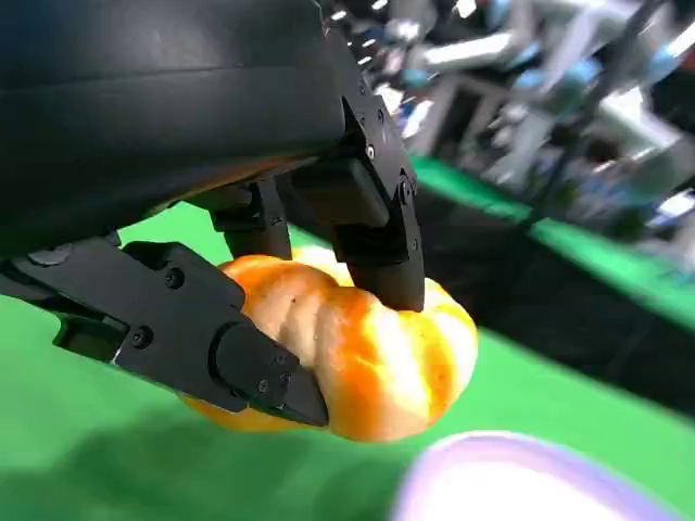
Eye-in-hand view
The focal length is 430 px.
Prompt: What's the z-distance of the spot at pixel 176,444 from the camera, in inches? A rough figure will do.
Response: 7 in

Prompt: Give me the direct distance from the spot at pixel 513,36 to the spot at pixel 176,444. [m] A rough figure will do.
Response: 1.69 m

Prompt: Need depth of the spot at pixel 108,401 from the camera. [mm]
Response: 181 mm

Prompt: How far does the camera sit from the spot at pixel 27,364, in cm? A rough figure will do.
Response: 18 cm

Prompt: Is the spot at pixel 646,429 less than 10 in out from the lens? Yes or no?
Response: No

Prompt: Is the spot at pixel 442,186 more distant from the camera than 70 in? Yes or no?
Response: No

